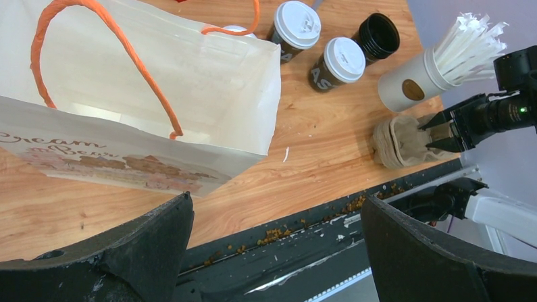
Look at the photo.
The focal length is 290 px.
The separation between the fingertips and the bag at (94, 141) measures 182 millimetres.
